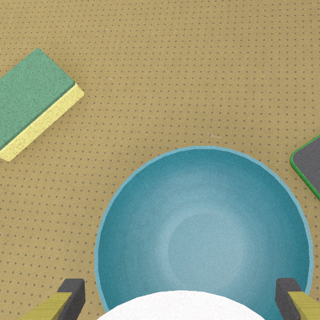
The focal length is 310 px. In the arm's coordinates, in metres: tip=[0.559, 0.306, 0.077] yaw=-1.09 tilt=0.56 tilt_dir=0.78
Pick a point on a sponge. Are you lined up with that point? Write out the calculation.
Sponge: at (25, 104)
Spot straight below the gripper: (211, 281)
Error right in the image ≈ -0.196 m
Error up in the image ≈ 0.178 m
Image right, in the arm's axes = (cos(yaw), sin(yaw)) = (cos(-1.09), sin(-1.09)) = (0.462, -0.887)
Image up, in the arm's axes = (-sin(yaw), cos(yaw)) = (0.887, 0.462)
Move = error right × image right + error up × image up = -0.196 × (0.462, -0.887) + 0.178 × (0.887, 0.462) = (0.067, 0.256) m
Goal = tip + move = (0.559, 0.306) + (0.067, 0.256) = (0.626, 0.562) m
Length of the move = √(0.067² + 0.256²) = 0.265 m
Lined up (within 0.02 m)? 0.265 ≥ 0.02, so no
